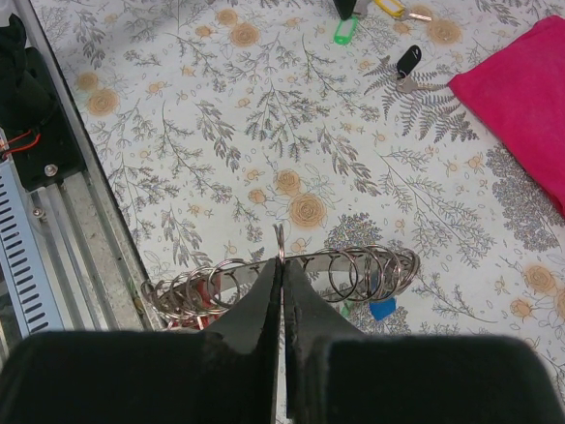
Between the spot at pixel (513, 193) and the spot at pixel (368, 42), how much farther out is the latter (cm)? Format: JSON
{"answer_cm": 7.8}
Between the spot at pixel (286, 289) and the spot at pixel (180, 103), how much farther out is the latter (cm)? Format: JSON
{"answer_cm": 35.8}
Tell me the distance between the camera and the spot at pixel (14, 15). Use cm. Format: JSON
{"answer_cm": 34.4}
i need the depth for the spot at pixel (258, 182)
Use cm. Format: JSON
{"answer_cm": 43.0}
